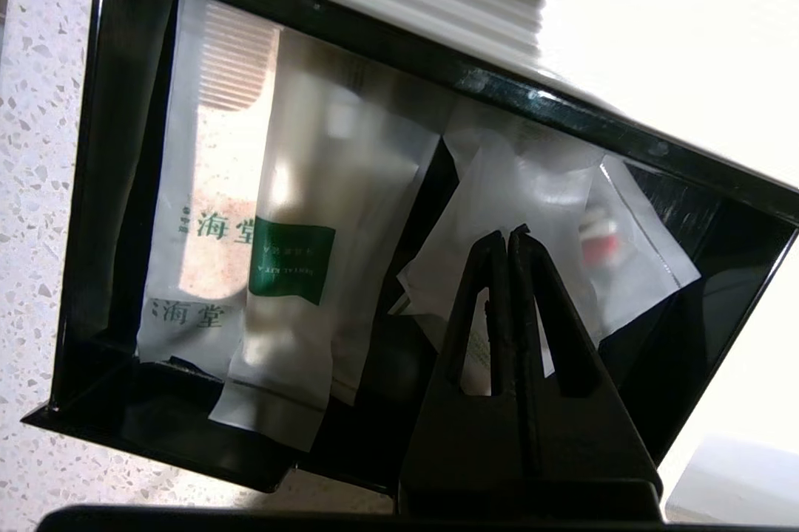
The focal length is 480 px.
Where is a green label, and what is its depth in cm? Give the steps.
Location: (291, 246)
Opposite edges: (252, 255), (328, 267)
Apparent size = sqrt((328 - 252)^2 + (267 - 255)^2) = 77 px
Physical size: about 2.5 cm
Depth = focal length * physical size / apparent size = 480 * 2.5 / 77 = 15.6 cm
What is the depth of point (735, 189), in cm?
12.4
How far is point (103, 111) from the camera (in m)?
0.15
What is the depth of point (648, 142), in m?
0.12
